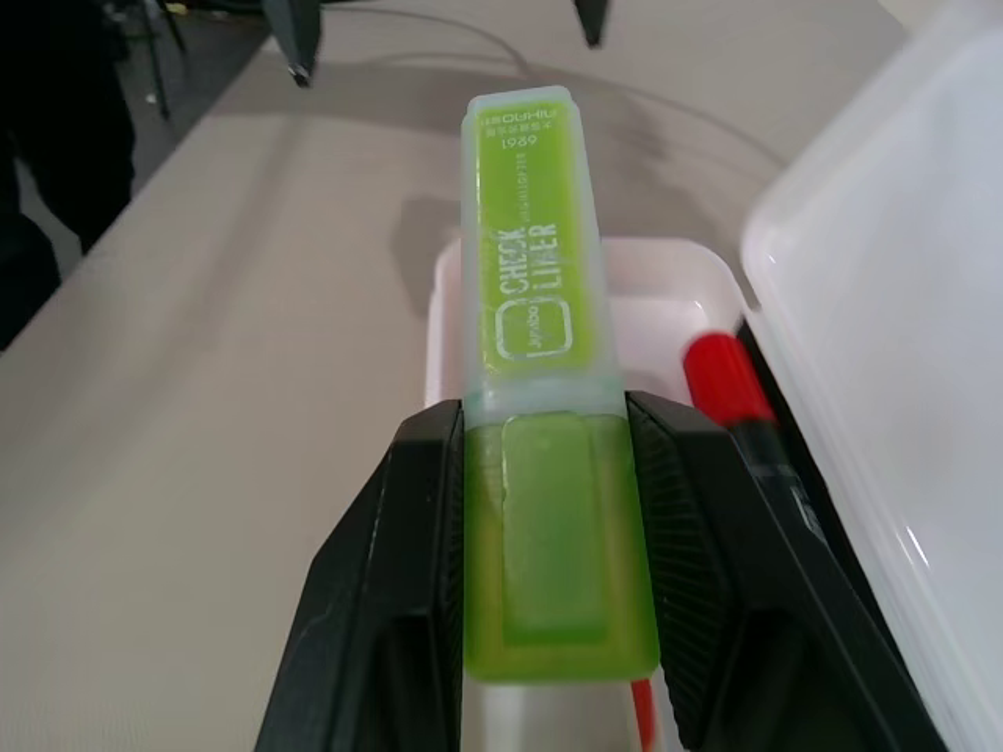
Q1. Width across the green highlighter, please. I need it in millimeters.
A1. 24mm

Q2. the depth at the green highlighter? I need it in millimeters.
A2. 76mm

